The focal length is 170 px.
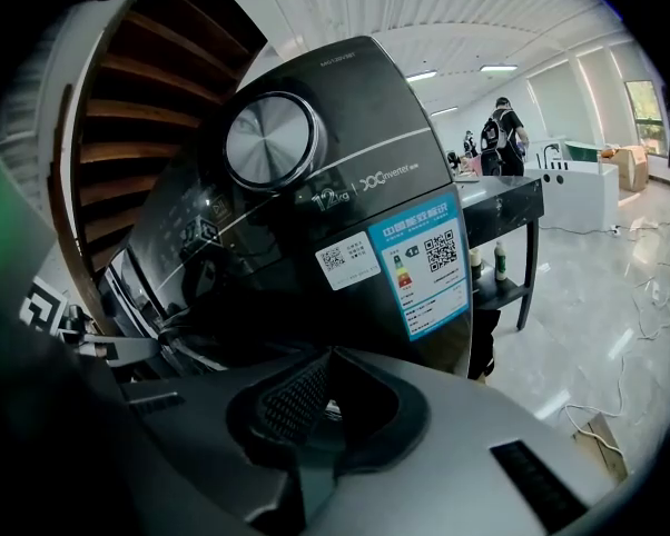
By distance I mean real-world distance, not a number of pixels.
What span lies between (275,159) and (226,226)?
0.077m

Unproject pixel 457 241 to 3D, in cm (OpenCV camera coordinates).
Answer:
(9.4, -2.0, 11.2)

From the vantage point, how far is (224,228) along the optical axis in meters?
0.126

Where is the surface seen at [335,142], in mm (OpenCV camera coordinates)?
(1, -79, 91)

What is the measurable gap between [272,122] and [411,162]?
0.089 metres

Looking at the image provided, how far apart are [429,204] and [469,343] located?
0.535 feet

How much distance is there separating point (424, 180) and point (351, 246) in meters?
0.067

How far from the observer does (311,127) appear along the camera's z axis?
3.09 inches

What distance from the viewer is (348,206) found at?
10.6cm

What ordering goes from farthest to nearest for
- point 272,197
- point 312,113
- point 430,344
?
1. point 430,344
2. point 272,197
3. point 312,113

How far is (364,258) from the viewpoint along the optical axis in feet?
0.388

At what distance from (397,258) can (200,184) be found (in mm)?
164

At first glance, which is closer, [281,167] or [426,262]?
[281,167]

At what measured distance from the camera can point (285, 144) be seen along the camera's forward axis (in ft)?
0.264

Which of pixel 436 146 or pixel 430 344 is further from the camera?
pixel 430 344

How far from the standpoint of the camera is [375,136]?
3.50 inches

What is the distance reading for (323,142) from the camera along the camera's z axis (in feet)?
0.293

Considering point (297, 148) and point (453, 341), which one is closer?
point (297, 148)

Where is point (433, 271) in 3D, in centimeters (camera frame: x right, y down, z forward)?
(7.6, 0.3, 12.0)

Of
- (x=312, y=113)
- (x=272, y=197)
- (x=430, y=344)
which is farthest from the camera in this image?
(x=430, y=344)

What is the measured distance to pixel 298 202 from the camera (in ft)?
0.349

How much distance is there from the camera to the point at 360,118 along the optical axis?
0.279 feet

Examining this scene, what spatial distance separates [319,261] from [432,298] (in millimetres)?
98
